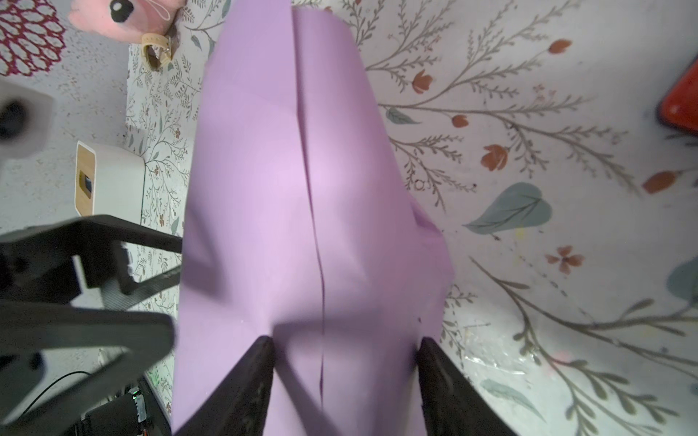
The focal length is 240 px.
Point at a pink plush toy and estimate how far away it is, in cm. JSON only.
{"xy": [122, 20], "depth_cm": 28.0}
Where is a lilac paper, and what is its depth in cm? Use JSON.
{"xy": [316, 262], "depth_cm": 8.1}
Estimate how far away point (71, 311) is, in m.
0.085
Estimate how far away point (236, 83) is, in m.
0.075
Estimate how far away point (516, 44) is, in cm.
11.1
